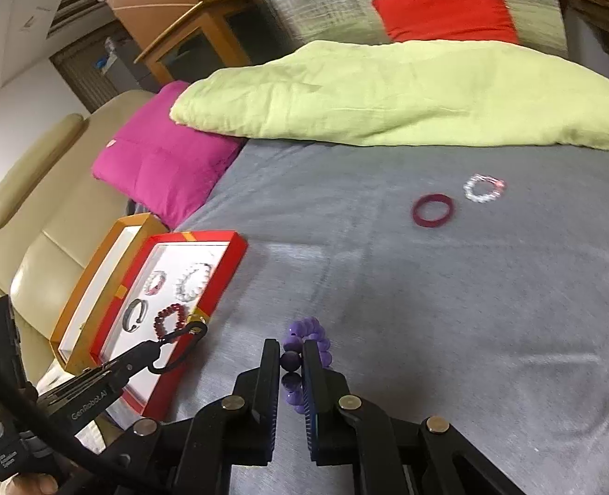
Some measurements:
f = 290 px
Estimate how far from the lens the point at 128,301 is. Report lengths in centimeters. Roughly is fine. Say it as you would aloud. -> forty-six centimetres
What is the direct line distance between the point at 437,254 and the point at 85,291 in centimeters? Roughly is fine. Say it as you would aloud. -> seventy-one centimetres
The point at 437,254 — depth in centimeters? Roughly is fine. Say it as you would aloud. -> twenty-six centimetres
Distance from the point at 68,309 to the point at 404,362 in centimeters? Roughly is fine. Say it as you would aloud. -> seventy centimetres
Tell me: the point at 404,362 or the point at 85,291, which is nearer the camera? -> the point at 404,362
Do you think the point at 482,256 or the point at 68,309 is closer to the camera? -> the point at 482,256
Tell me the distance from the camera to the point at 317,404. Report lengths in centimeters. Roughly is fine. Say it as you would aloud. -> seven centimetres
